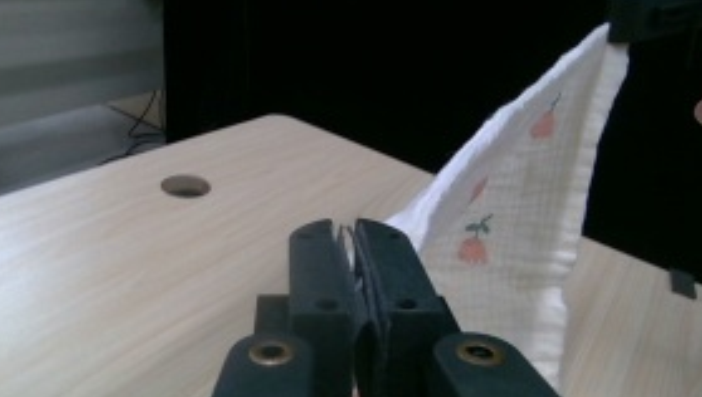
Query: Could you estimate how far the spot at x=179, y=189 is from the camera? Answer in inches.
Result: around 20.7 in
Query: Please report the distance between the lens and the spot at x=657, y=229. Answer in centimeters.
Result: around 88.4 cm
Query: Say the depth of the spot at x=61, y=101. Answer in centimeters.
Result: around 161.5 cm
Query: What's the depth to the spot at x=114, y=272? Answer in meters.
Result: around 0.398 m
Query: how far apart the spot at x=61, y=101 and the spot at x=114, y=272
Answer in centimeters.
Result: around 145.4 cm
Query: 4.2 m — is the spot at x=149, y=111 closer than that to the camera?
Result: yes
